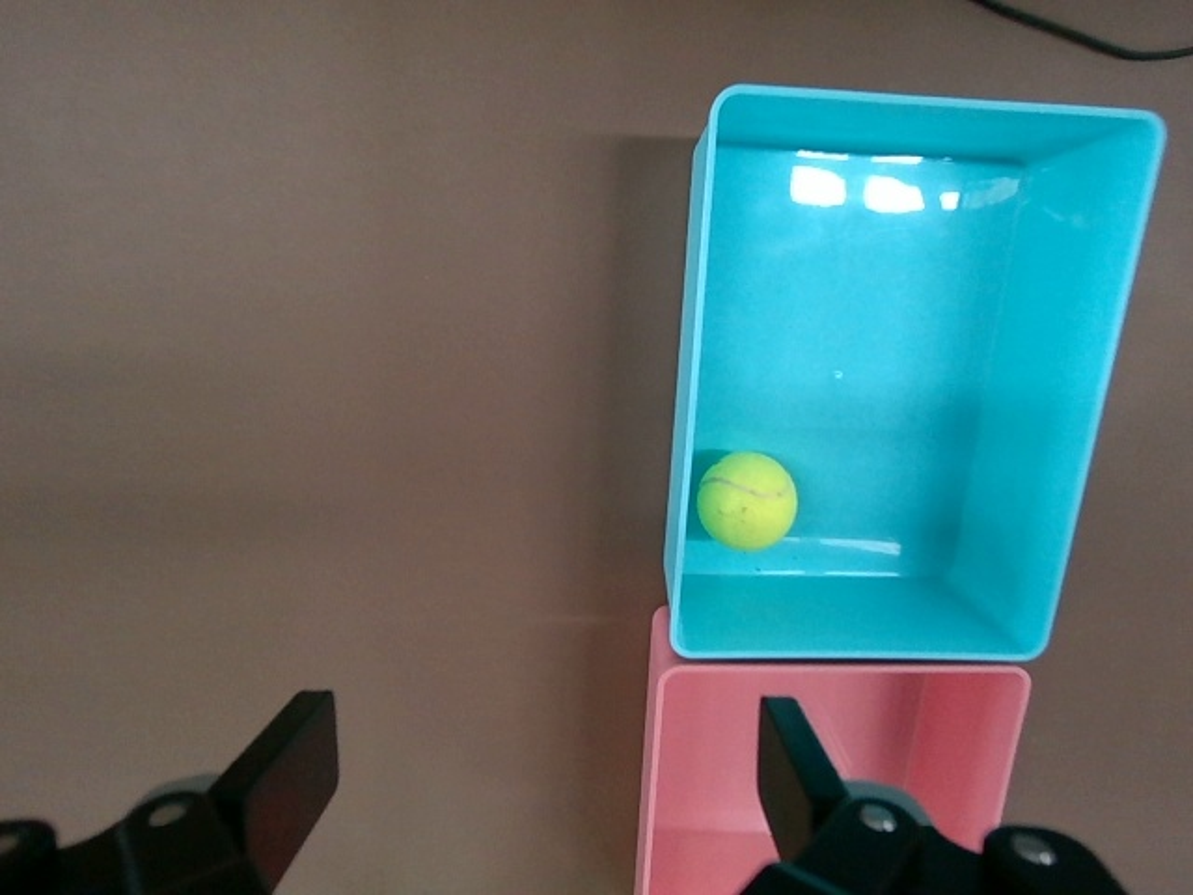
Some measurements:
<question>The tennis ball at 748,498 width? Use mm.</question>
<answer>Approximately 63 millimetres.</answer>
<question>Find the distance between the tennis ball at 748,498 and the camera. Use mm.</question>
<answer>456 millimetres from the camera.</answer>
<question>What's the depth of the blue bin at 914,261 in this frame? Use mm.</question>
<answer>Depth: 479 millimetres.</answer>
